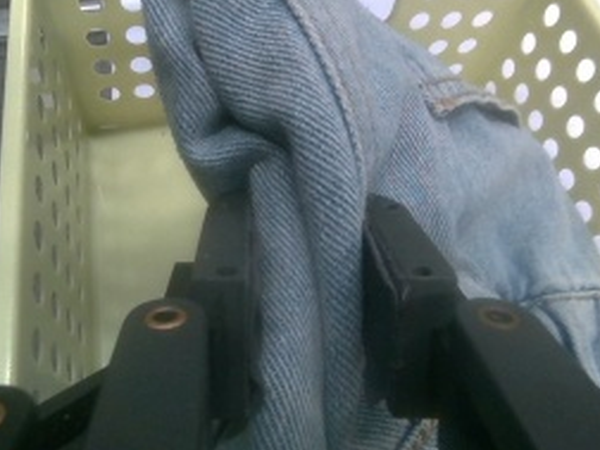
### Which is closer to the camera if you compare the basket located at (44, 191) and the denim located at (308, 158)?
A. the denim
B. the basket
A

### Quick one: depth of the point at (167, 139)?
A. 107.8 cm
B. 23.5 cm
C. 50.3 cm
B

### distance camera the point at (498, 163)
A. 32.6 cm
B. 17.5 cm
B

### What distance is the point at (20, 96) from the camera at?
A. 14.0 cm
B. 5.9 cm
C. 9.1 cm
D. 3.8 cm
A

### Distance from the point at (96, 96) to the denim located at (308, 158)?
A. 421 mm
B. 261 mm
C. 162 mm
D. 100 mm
C

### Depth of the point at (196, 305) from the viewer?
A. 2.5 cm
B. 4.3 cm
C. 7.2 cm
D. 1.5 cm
C

